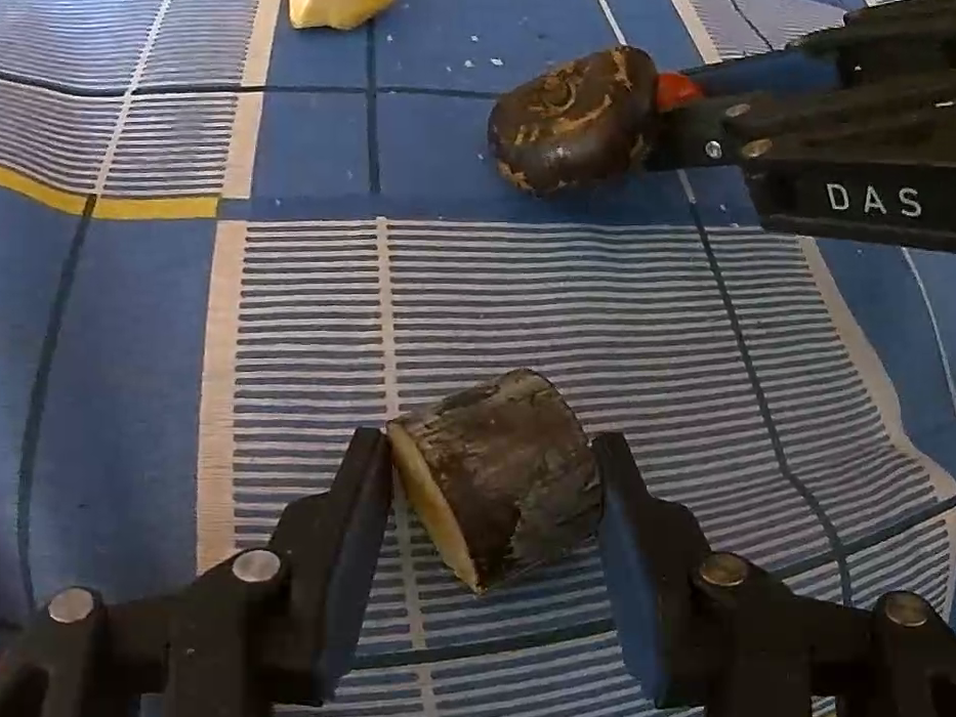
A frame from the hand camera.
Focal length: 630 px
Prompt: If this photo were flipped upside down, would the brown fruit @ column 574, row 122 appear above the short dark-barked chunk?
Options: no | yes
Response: no

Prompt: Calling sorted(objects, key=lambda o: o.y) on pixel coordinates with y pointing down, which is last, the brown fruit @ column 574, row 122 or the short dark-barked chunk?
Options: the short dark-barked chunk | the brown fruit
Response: the short dark-barked chunk

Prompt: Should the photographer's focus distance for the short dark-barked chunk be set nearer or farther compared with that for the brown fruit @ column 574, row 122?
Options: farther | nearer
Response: nearer

